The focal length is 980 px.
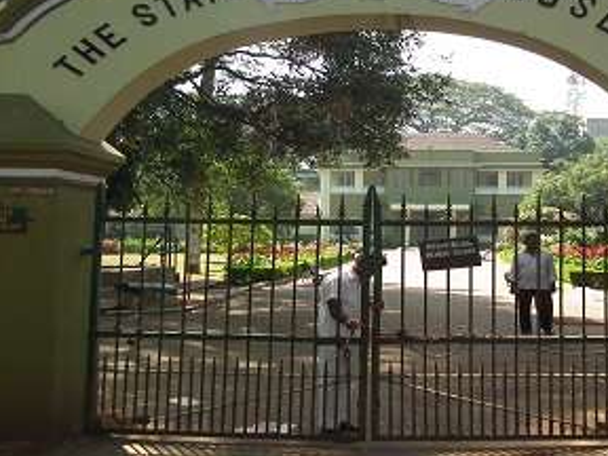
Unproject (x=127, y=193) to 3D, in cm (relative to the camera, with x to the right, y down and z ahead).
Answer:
(-347, -70, 1973)

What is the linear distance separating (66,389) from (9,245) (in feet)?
4.06

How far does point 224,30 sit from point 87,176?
1.64 meters

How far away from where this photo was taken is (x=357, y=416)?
863 centimetres

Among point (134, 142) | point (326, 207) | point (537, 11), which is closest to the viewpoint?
point (537, 11)

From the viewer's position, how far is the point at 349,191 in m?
63.9

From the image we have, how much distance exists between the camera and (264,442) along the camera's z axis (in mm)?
8096

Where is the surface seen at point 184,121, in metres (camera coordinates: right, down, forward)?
(-2.39, -2.16, 19.94)

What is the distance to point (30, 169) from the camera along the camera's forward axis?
7.55 meters

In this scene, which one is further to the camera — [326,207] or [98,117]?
[326,207]

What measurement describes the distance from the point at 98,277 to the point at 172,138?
1152cm

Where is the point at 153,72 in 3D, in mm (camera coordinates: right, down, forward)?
(-1207, -1254, 7953)

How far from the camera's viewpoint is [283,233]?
4705cm

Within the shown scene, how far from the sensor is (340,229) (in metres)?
7.68

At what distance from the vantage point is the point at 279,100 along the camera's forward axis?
1941 centimetres

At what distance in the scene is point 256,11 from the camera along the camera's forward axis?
772cm

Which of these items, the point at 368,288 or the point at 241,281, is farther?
the point at 241,281

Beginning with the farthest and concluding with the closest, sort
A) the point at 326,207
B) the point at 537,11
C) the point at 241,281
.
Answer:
the point at 326,207, the point at 241,281, the point at 537,11

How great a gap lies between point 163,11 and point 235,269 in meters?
19.6

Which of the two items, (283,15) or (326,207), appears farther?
(326,207)

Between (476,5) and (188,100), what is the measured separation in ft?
41.4

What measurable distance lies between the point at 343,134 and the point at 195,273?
12.3m

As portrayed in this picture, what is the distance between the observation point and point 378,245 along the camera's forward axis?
795 cm
